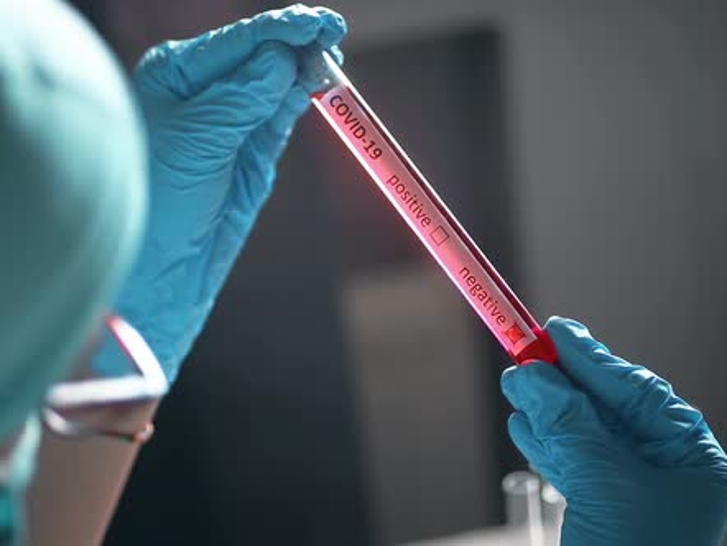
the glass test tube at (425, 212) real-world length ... 14 centimeters
